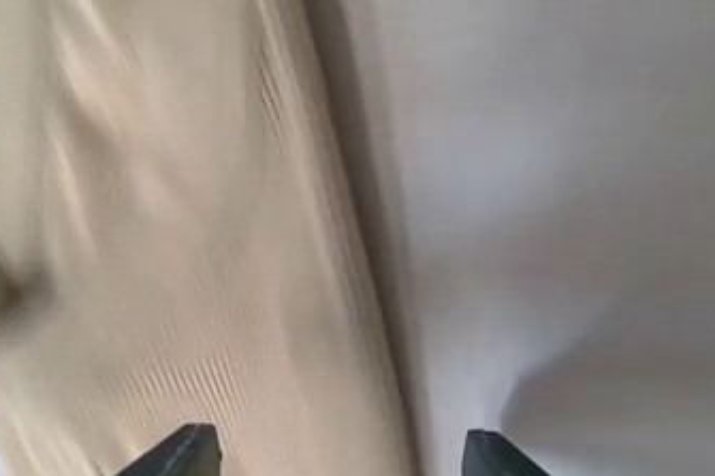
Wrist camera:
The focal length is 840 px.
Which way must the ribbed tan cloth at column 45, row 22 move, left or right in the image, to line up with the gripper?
Right.
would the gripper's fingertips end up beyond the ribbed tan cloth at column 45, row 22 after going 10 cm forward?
Yep.
